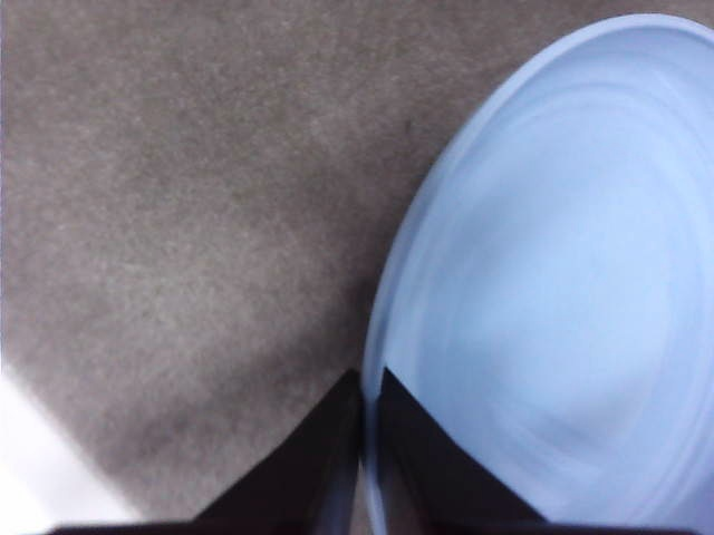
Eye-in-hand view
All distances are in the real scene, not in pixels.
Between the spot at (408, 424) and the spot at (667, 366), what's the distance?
0.129 metres
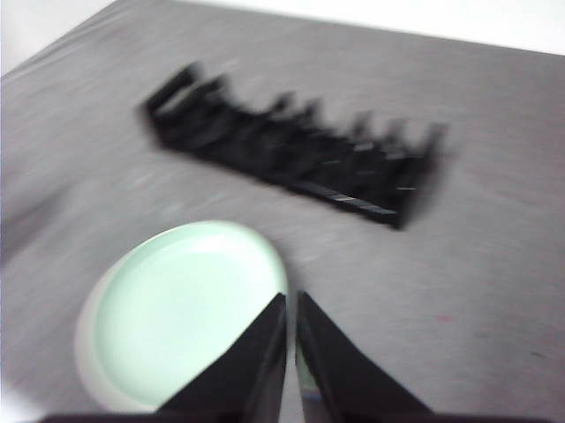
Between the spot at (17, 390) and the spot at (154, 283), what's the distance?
0.171 metres
